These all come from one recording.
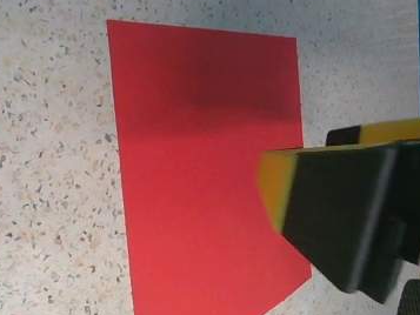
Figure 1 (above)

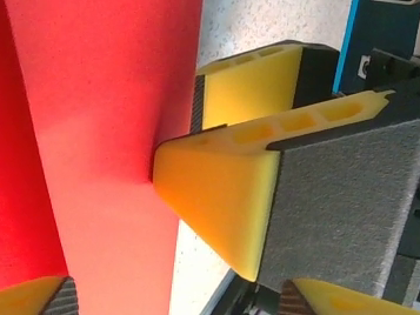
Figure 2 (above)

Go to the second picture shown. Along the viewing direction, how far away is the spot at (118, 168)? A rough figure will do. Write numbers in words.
One hundred twenty-three millimetres.
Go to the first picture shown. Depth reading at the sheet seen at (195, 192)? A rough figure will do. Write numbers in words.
Two hundred sixty-nine millimetres.
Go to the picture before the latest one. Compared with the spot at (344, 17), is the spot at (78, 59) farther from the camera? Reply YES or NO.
NO.
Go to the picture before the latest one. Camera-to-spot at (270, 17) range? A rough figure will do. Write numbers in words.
Three hundred thirty-five millimetres.
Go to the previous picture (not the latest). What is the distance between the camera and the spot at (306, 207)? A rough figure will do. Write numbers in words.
One hundred eighty-nine millimetres.
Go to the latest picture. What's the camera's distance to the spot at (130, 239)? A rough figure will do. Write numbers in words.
One hundred forty-two millimetres.
